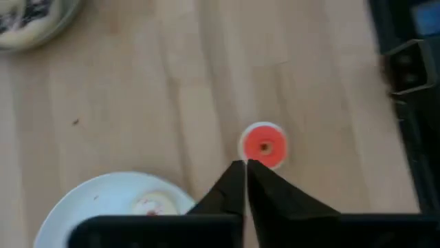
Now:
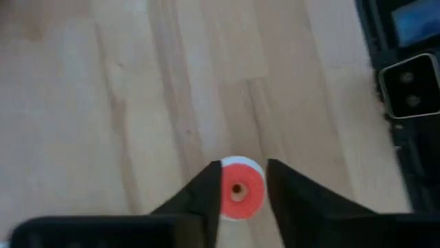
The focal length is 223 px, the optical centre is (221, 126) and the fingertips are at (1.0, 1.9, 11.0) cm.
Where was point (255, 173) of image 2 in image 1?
[278, 134]
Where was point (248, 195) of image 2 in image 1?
[273, 149]
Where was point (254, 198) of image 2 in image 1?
[277, 151]
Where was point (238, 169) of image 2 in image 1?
[265, 131]
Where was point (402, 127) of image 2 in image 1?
[404, 103]
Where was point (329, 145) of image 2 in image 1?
[339, 117]
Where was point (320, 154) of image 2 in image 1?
[331, 124]
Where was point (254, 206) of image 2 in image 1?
[279, 158]
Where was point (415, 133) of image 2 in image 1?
[415, 107]
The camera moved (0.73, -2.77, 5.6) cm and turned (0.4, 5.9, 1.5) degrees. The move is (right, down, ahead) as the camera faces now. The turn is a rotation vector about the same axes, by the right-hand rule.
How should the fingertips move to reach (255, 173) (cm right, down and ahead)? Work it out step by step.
In image 1: (278, 134)
Lens distortion: small
Corrected for the turn = (278, 134) rotated by (-0.4, -5.9, -1.5) degrees = (254, 134)
Shift in y = 134 - 173 = -39 px
Pixels from centre = 134 - 126 = 8 px
Depth = (focal length * move down - pixels from centre * move ahead) / shift = (223 * (-2.77) - 8 * 5.6) / (-39) = (-617.71 - 44.8) / (-39) = -662.51 / (-39) = 17.0 cm
Right of the camera = (x - centre x) * depth / focal length = (255 - 221) * 17.0 / 223 = 2.6 cm
Down from the camera = (y - centre y) * depth / focal length = (173 - 126) * 17.0 / 223 = 3.6 cm
From the fingertips = (right, down, depth) - fingertips = (2.6, 3.6, 17.0) - (1.0, 1.9, 11.0) = (1.6, 1.7, 6.0) cm
Is that point where the fingertips would close? no
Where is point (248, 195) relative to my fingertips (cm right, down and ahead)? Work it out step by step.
In image 1: (273, 149)
Lens distortion: small
Corrected for the turn = (273, 149) rotated by (-0.4, -5.9, -1.5) degrees = (250, 149)
Shift in y = 149 - 195 = -46 px
Pixels from centre = 149 - 126 = 23 px
Depth = (focal length * move down - pixels from centre * move ahead) / shift = (223 * (-2.77) - 23 * 5.6) / (-46) = (-617.71 - 128.8) / (-46) = -746.51 / (-46) = 16.2 cm
Right of the camera = (x - centre x) * depth / focal length = (248 - 221) * 16.2 / 223 = 2.0 cm
Down from the camera = (y - centre y) * depth / focal length = (195 - 126) * 16.2 / 223 = 5.0 cm
From the fingertips = (right, down, depth) - fingertips = (2.0, 5.0, 16.2) - (1.0, 1.9, 11.0) = (1.0, 3.1, 5.2) cm
Is that point where the fingertips would close? no
